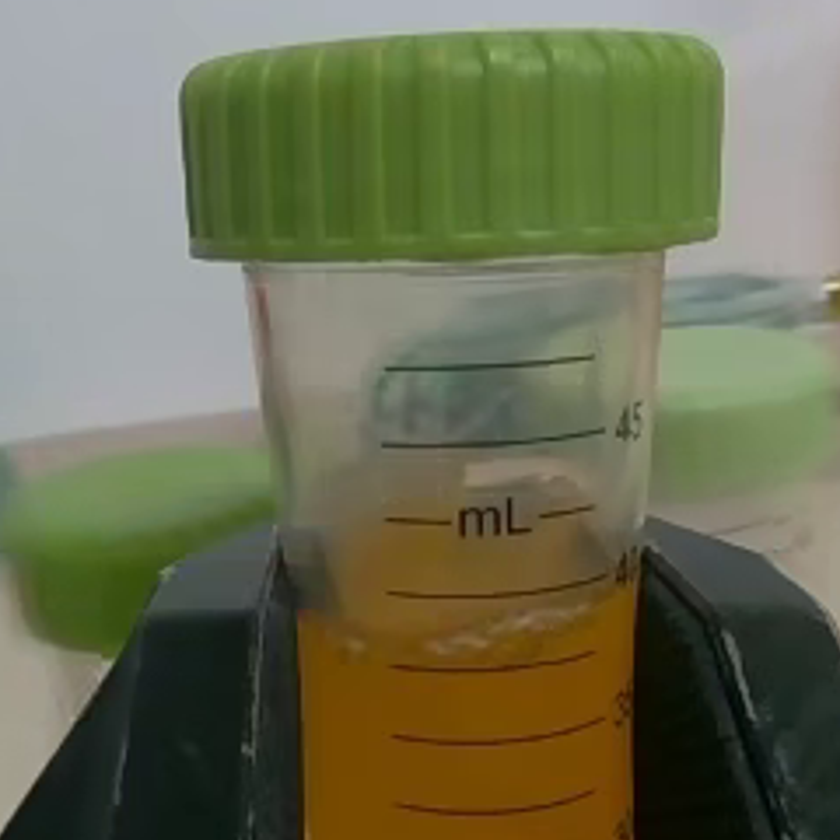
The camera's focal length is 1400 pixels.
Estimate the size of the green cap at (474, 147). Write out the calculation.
True span ≈ 3.3 cm
Opposite edges: (187, 147), (719, 147)
Span in the image = 719 − 187 = 532 px
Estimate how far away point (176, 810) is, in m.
0.066
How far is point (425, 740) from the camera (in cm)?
8.9
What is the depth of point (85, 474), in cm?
17.5
